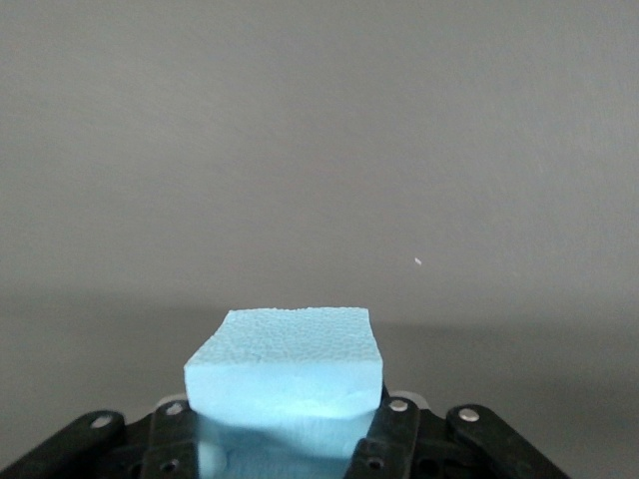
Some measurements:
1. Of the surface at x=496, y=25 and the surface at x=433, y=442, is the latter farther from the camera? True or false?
False.
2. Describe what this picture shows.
A black robotic gripper holds a light blue foam block in front of a plain grey surface.
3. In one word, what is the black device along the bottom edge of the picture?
Gripper
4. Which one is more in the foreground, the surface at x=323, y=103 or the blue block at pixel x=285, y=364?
The blue block at pixel x=285, y=364.
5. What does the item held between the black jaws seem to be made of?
It seems to be made of foam.
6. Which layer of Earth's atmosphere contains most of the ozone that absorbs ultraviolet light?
Most of that ozone is in the stratosphere.
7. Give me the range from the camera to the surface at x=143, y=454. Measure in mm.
96 mm.
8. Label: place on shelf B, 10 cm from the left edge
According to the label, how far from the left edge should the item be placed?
10 cm
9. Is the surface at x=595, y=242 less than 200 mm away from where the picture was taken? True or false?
False.
